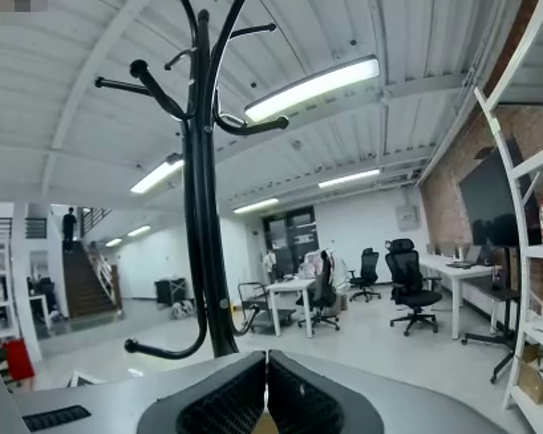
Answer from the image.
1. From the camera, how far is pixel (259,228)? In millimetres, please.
5072 millimetres
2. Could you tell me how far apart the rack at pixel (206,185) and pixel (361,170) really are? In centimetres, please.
418.5 centimetres
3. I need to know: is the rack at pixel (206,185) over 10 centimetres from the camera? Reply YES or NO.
YES
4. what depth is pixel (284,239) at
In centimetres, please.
500.4 centimetres
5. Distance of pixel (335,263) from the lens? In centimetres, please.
273.7 centimetres
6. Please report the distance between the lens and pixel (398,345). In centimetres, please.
174.9 centimetres
